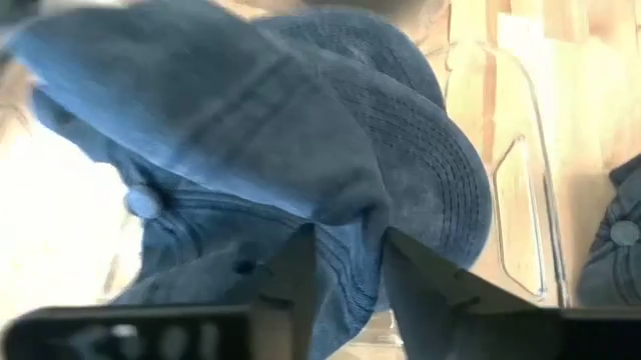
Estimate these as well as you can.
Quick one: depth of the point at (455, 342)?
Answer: 61 millimetres from the camera.
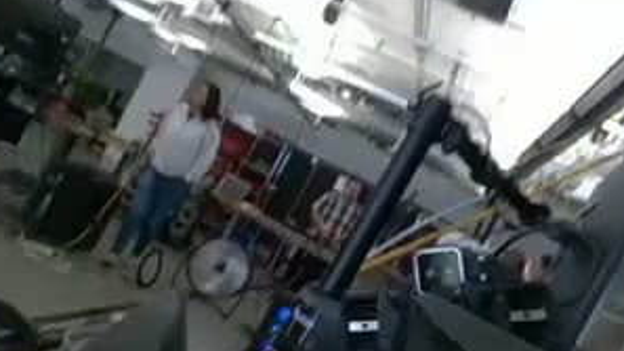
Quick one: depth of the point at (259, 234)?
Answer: 4363 millimetres from the camera.
